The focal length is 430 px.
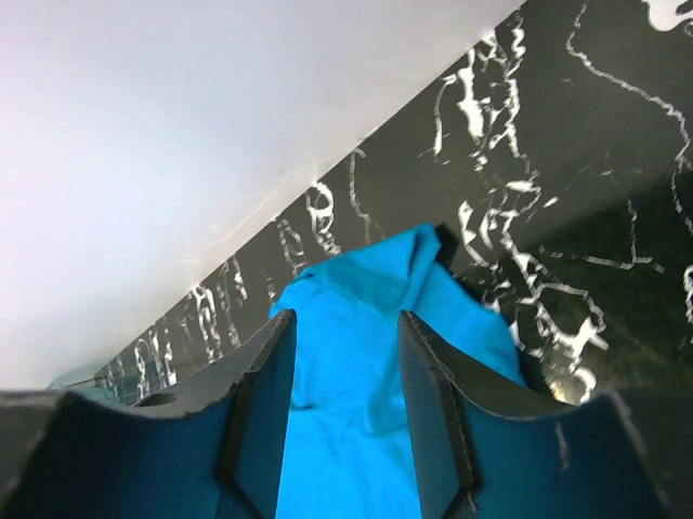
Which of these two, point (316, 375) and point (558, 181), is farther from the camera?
point (316, 375)

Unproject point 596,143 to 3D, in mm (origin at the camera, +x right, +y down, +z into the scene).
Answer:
(105, -52, 181)

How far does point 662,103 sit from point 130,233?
298mm

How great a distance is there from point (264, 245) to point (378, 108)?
0.542ft

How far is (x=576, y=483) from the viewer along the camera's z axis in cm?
4.0

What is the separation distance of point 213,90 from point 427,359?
0.15 meters

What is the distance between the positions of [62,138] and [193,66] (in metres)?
0.07

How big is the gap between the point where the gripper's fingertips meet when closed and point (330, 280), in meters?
0.12

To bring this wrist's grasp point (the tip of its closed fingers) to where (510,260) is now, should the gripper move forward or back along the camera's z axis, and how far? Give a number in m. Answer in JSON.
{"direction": "forward", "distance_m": 0.062}

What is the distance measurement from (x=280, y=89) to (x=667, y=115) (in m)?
0.16

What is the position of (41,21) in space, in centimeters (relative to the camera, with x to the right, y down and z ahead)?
(-9.4, -7.4, 12.7)

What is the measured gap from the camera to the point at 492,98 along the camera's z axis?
211 millimetres

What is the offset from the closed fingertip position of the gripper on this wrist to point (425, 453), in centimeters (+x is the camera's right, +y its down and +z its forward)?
(2.0, 2.6, -4.8)

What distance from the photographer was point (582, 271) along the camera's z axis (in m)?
0.19

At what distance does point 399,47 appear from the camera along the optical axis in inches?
7.81

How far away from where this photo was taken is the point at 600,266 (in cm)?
18.4

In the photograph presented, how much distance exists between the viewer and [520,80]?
0.20m

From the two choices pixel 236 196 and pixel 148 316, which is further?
pixel 148 316

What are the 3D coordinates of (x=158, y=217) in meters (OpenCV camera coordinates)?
(-0.126, -0.030, 0.277)

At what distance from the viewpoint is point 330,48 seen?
0.602ft

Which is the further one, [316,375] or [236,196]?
[316,375]

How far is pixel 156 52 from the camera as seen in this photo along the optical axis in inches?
6.00

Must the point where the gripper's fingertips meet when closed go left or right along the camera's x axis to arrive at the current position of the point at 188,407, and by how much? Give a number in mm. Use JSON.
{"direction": "left", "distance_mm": 24}

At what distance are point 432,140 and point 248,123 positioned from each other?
0.10m

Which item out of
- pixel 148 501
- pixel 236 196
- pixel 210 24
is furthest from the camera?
pixel 236 196

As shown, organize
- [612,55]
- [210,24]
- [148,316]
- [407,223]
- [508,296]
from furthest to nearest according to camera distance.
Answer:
[148,316] → [407,223] → [508,296] → [612,55] → [210,24]

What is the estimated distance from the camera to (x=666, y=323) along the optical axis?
168 mm
